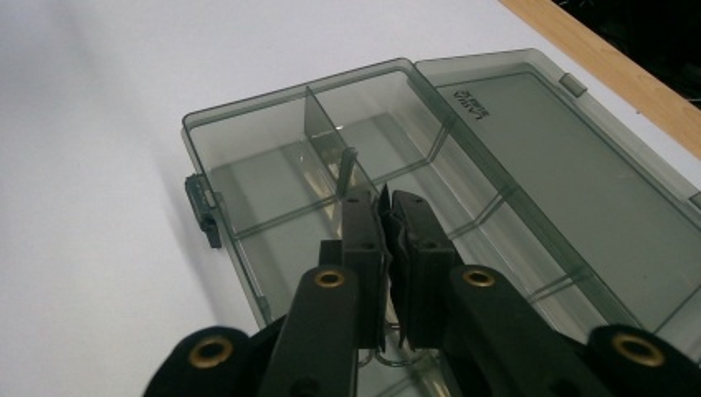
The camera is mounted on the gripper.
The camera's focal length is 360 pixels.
Tell me the distance from the viewpoint to the small divider at <346, 171>. Answer in a sentence.
I'd estimate 7.1in.
Is the distance from the camera to point <465, 57> greater than the distance to point <589, 35>? True or false?
False.
which one is more distant point <602, 98> or point <73, 88>
Answer in a sentence.
The farther one is point <602, 98>.
What's the depth of point <314, 298> in this frame? Tell me briefly.
2.6in from the camera.
What depth does the camera see point <554, 138> at? Tell me briefly.
9.7in from the camera.
what is distance of point <27, 116> to the camera
Tell me briefly.
Roughly 8.0in.
Based on this photo, what's the distance between point <314, 298> and the small divider at <346, 171>? Tell me briefly.
Around 4.7in, point to point.
